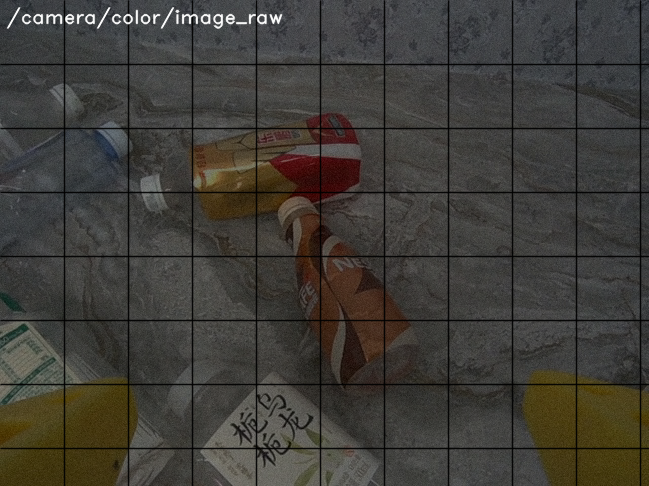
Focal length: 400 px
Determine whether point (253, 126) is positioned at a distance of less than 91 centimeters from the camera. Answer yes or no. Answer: Yes.
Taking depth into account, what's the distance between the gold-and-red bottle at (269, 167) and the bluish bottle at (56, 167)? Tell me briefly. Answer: approx 18.9 centimeters
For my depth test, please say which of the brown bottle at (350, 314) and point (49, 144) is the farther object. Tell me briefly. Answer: Farther: point (49, 144)
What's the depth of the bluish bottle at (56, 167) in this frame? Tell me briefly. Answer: The depth is 33.9 centimeters.
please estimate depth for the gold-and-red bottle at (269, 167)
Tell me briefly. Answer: 31.5 centimeters or so.
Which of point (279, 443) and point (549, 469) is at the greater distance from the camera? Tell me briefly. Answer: point (279, 443)
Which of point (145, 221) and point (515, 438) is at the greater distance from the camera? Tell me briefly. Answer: The farther one is point (145, 221).
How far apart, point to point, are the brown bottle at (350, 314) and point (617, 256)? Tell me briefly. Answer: Around 26.3 centimeters, point to point.
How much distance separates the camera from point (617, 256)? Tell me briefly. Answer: 34.4 centimeters or so.
